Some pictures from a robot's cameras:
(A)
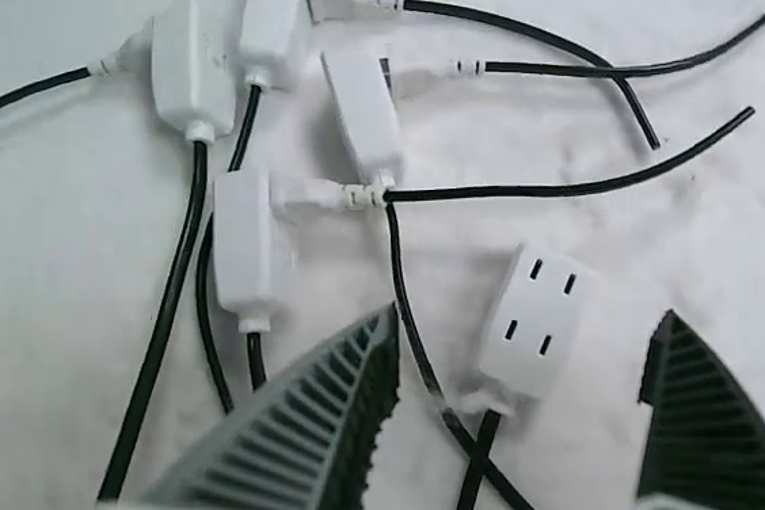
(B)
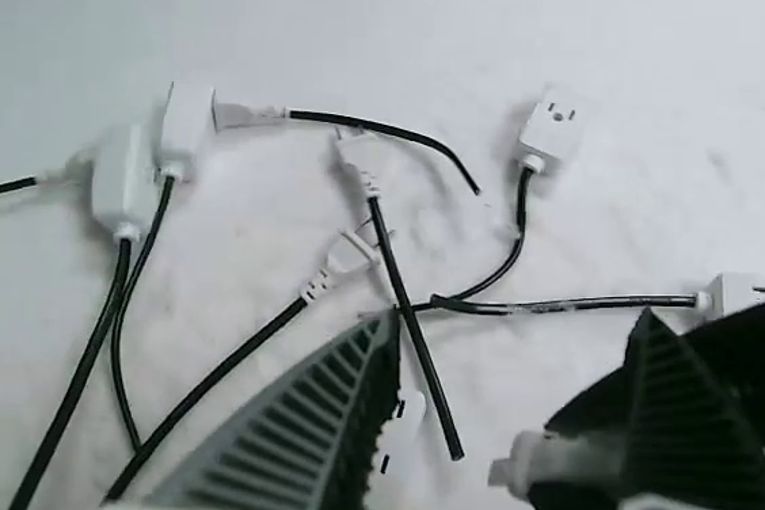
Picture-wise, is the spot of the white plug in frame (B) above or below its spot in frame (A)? Above
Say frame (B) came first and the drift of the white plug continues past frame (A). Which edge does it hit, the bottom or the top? The bottom
